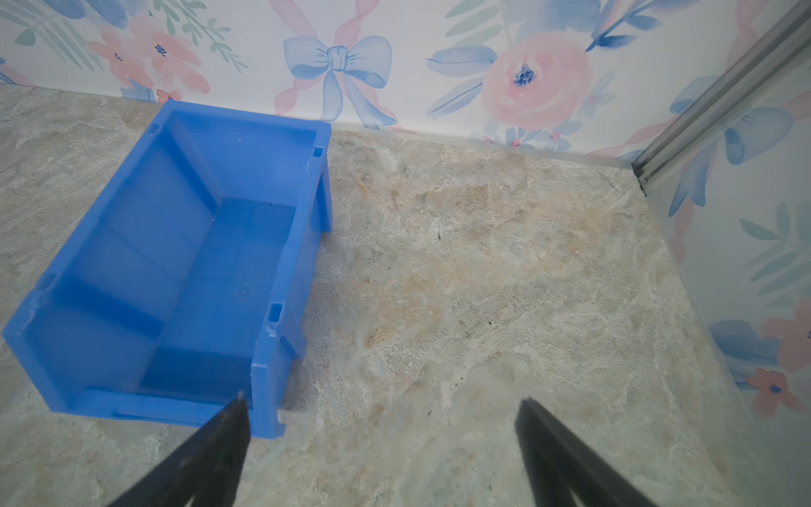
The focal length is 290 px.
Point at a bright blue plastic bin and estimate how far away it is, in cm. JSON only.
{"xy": [156, 323], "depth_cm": 26.5}
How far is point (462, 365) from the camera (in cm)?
28.5
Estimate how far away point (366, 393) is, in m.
0.266
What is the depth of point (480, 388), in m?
0.277
